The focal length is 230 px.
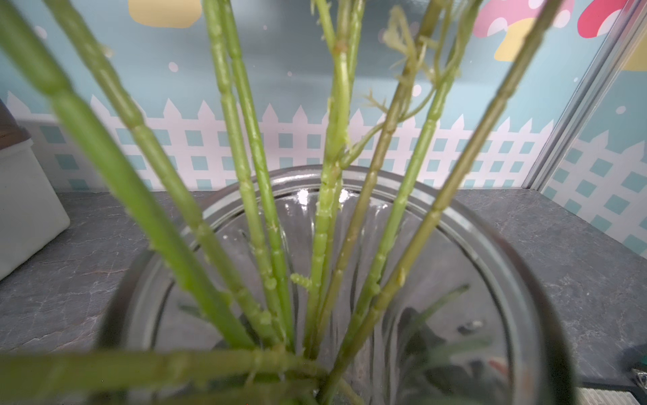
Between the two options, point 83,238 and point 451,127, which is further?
point 451,127

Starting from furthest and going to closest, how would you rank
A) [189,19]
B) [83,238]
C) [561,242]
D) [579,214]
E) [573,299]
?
[579,214] > [561,242] > [189,19] > [83,238] > [573,299]

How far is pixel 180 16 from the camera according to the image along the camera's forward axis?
1.185 ft

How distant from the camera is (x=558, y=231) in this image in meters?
0.455

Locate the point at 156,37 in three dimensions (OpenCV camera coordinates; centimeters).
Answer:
(-27.7, -24.6, 37.0)

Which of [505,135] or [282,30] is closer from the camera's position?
[282,30]

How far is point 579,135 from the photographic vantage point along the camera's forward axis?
1.760 ft

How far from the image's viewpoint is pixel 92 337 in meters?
0.236

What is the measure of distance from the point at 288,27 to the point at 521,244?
0.550m

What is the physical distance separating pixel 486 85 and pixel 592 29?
0.718 feet

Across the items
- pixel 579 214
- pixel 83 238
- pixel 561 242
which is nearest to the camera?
pixel 83 238

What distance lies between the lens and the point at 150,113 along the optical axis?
1.384 ft

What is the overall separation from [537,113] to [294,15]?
1.923 ft

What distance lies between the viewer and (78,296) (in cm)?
26.9

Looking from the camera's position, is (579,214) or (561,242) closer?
(561,242)

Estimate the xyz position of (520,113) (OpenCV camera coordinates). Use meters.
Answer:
(0.458, -0.185, 0.527)

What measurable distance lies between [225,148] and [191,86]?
11.8 centimetres

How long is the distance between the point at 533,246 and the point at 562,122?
0.347 m

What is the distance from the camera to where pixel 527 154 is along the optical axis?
58.7cm

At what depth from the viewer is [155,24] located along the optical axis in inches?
14.25

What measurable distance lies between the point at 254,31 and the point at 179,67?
144mm

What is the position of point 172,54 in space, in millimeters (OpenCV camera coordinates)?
(-260, -229, 383)

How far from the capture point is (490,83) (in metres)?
0.485
